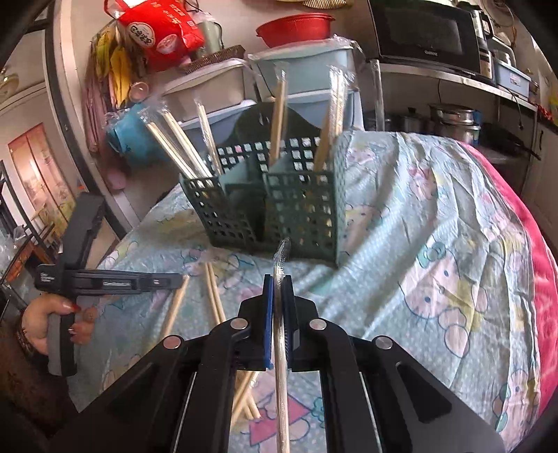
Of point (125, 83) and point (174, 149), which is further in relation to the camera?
point (125, 83)

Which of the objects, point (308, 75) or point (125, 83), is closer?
point (308, 75)

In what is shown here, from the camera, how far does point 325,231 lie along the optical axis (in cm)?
20.1

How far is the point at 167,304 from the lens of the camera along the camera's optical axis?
8.83 inches

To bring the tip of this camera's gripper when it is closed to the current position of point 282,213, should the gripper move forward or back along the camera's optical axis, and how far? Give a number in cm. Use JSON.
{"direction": "forward", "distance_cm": 7.7}

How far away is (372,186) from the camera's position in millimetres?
315

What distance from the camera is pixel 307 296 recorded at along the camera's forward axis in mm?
199

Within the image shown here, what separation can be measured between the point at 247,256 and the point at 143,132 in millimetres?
1007

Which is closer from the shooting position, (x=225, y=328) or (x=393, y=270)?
(x=225, y=328)

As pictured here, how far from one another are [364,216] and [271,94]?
1.974ft

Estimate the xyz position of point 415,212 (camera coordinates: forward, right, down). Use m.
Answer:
(0.249, 0.189, -0.023)

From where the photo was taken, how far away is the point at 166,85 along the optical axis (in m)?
0.588

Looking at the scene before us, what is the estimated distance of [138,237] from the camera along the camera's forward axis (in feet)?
1.177

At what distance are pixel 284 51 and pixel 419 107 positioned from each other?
2.581 ft

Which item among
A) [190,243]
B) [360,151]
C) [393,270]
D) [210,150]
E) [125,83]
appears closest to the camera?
[393,270]

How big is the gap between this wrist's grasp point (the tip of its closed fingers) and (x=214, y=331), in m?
0.062

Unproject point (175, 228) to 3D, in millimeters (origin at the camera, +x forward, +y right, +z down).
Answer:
(343, -176, -1)

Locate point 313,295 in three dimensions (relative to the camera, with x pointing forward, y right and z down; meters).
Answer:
(0.199, 0.035, 0.064)

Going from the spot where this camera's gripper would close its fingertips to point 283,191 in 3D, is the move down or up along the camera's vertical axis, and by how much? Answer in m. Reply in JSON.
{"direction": "up", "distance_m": 0.070}

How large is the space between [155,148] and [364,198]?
1.071 m

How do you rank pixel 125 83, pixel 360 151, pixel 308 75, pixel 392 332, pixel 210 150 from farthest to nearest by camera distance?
pixel 125 83 → pixel 308 75 → pixel 360 151 → pixel 210 150 → pixel 392 332

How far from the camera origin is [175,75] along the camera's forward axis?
0.785m

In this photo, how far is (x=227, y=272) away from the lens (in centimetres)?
24.6

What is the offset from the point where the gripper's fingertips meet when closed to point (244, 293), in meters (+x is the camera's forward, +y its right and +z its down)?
(0.089, -0.035, 0.032)

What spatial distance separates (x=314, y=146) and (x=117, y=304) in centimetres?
34.3

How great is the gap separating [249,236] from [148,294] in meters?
0.162

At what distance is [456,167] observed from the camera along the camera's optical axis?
0.305 meters
